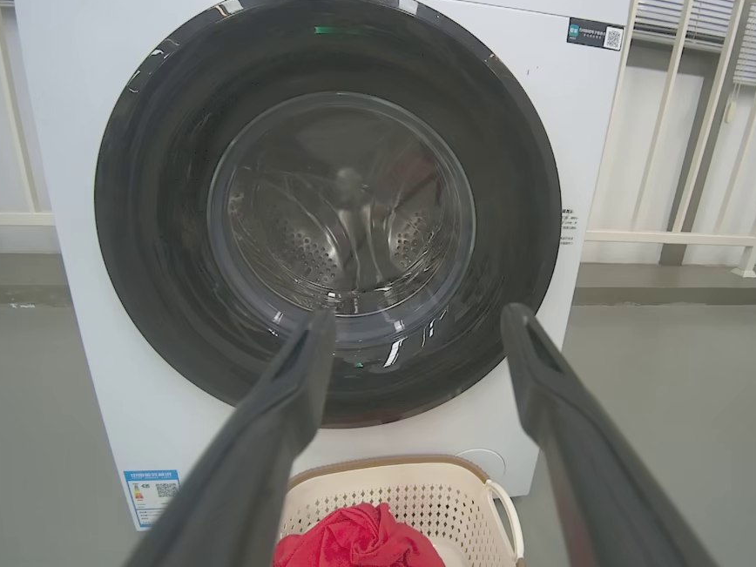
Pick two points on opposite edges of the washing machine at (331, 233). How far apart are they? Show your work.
Physical size ≈ 59.7 cm
Edge pixels: (58, 233), (583, 233)
Size in the image = 583 - 58 = 525 px
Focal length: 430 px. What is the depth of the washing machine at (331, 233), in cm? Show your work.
Distance from the camera = focal length · physical size / size in the image = 430 · 59.7 / 525 = 48.9 cm
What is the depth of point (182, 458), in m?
0.56
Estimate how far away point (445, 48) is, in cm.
40.2
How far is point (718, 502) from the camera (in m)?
0.76
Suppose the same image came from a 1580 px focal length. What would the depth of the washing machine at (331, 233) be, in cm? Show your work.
Distance from the camera = focal length · physical size / size in the image = 1580 · 59.7 / 525 = 179.7 cm
